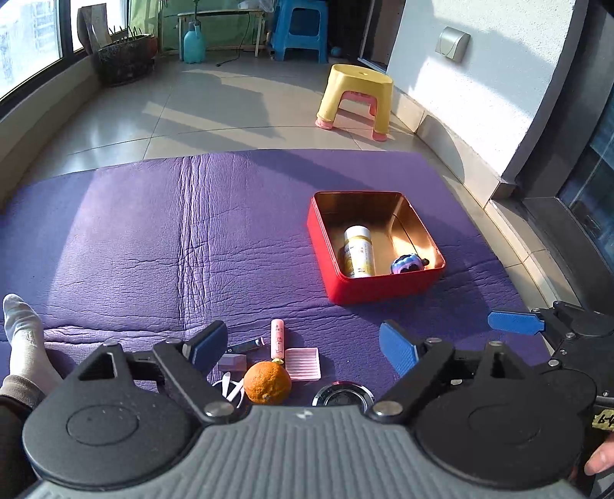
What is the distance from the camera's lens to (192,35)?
1.171 meters

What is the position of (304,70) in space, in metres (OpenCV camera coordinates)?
(0.007, -1.002, 1.316)

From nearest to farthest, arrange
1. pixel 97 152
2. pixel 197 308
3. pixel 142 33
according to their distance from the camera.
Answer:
pixel 197 308
pixel 97 152
pixel 142 33

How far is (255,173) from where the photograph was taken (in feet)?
1.965

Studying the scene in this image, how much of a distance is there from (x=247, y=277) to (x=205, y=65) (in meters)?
1.451

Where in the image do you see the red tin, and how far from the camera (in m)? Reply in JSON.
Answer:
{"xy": [378, 284], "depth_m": 0.393}

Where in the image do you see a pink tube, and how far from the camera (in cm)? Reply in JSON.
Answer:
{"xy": [277, 340], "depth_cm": 35.5}

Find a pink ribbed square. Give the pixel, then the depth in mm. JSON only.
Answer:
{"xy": [303, 364], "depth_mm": 348}

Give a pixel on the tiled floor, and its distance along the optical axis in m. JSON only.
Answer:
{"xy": [215, 111], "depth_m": 0.846}

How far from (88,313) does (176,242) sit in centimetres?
19.5

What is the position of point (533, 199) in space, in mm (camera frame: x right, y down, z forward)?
(626, -155, 585)

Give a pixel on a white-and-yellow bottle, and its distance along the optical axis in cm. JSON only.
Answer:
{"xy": [359, 251], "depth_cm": 41.8}

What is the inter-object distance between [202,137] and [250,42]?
1.290 metres

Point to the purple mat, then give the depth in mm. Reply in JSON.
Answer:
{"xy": [154, 238], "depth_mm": 455}

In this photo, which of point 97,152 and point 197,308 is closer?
point 197,308

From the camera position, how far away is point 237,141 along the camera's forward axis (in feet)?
2.364

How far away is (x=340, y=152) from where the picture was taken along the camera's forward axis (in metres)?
0.705

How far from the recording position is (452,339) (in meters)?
0.397

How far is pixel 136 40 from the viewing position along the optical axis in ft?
3.120

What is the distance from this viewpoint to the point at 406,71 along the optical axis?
0.912 meters

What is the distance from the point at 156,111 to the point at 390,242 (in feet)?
2.966

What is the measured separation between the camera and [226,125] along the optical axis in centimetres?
77.9

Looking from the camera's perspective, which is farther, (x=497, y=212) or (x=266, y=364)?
(x=497, y=212)
